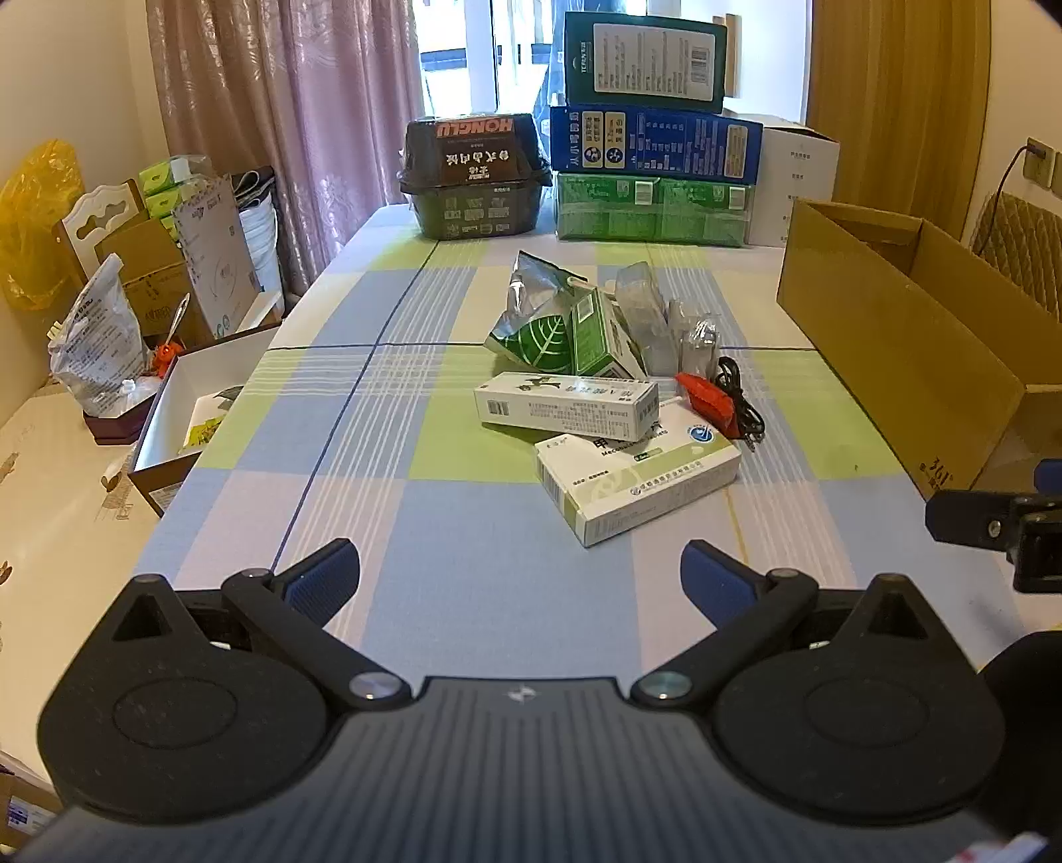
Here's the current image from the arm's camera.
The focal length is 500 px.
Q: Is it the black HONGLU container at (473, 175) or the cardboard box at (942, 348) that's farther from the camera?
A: The black HONGLU container, by depth.
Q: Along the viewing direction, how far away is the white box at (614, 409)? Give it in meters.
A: It's about 0.296 m away.
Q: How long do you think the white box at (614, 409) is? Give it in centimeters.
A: It's about 12.9 cm long.
